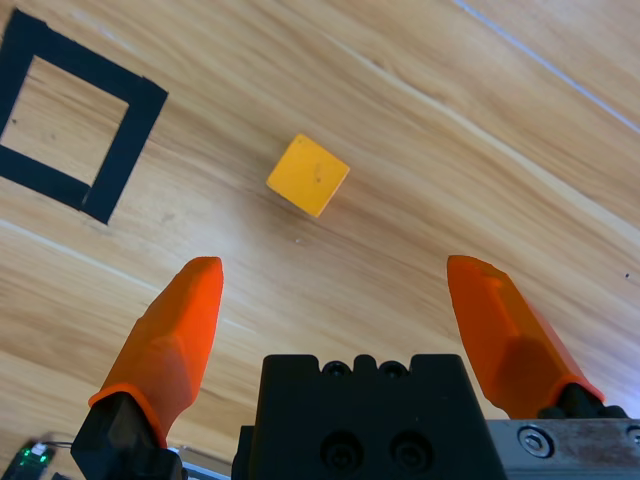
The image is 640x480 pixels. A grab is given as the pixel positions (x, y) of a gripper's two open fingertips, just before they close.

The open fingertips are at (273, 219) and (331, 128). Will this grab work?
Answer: Yes

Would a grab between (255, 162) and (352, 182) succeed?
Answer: Yes

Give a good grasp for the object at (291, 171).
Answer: [[266, 149], [339, 199]]

